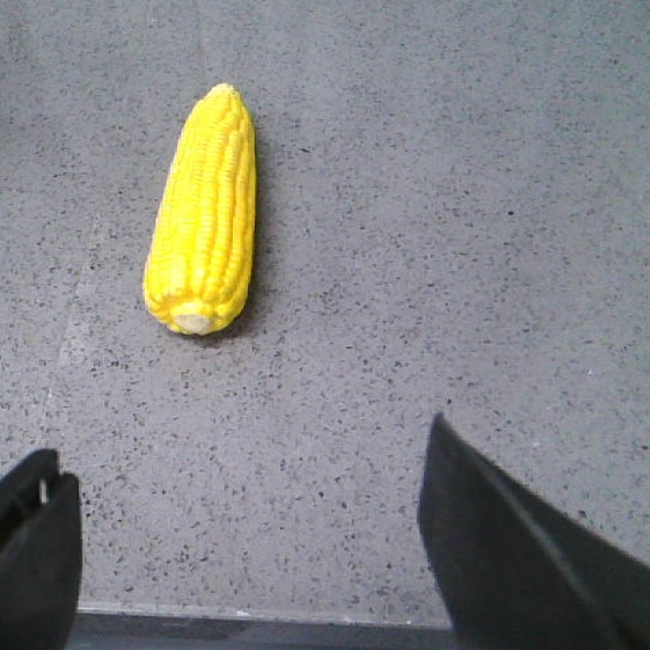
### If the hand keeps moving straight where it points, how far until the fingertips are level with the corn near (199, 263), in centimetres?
19.5 cm.

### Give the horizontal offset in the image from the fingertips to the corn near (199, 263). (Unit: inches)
0.8 in left to line up with the corn near (199, 263).

